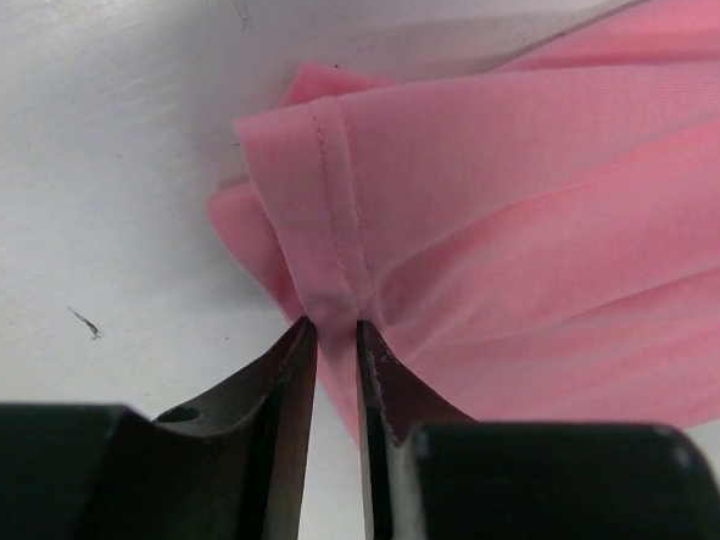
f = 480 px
(1) From the camera, how far is point [614, 226]? Tell me briefly.
Solution: It's about 14.7 cm away.
(2) Camera-to-point [121, 228] range? Tell me briefly.
Solution: The camera is 13.0 cm from point [121, 228].
(3) Determine whether point [573, 410] or point [313, 319] is closer to the camera. Tell me briefly.
Solution: Point [313, 319] is in front.
(4) Between point [542, 400] and point [614, 226], how far is it? Tell me briefly.
Solution: Straight line: 9.0 cm.
(5) How far does point [55, 239] lie from the point of view of this shot? Tell me briefly.
Solution: Maybe 12.9 cm.
(6) Tell me the distance between the camera and point [574, 376]. Tell me briefly.
Solution: Maybe 19.5 cm.
